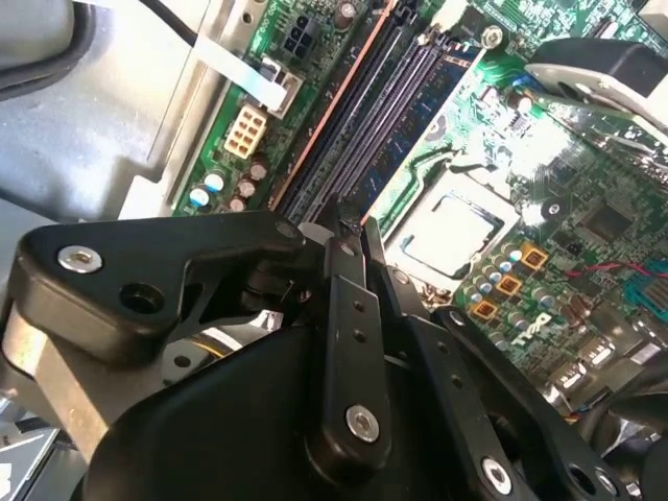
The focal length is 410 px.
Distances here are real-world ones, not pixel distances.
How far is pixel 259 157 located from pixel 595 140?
0.435 feet

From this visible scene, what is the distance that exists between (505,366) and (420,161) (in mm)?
104

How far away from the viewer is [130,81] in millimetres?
177

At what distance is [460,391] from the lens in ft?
0.264

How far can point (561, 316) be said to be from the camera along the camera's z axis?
231 millimetres

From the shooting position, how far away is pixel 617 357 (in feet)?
0.737

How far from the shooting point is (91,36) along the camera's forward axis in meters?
0.162

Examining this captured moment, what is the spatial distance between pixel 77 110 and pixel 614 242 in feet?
0.870

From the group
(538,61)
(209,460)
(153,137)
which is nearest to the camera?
(209,460)

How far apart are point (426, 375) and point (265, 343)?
0.108ft

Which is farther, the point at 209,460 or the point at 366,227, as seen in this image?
the point at 366,227

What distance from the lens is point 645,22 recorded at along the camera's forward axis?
6.24 inches

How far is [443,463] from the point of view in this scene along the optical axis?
0.068 m

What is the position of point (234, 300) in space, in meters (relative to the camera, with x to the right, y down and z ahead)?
(-0.025, 0.013, 0.104)

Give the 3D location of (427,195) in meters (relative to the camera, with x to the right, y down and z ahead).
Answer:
(0.043, -0.025, 0.188)

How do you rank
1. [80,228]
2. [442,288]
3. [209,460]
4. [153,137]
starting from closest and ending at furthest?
1. [209,460]
2. [80,228]
3. [153,137]
4. [442,288]

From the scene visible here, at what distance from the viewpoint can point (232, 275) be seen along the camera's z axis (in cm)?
9.9

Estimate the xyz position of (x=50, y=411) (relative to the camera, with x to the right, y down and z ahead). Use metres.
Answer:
(-0.050, 0.029, 0.073)

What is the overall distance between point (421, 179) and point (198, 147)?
0.101 meters

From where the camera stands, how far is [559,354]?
0.809ft

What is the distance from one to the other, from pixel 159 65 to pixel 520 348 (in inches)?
9.43

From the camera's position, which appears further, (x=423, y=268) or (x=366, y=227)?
(x=423, y=268)

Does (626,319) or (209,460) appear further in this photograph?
(626,319)
